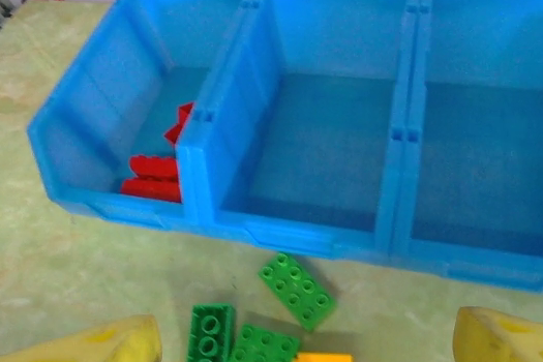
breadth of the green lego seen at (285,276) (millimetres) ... 30
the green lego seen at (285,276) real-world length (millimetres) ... 64
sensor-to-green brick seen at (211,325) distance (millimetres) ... 325
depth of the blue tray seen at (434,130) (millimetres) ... 407
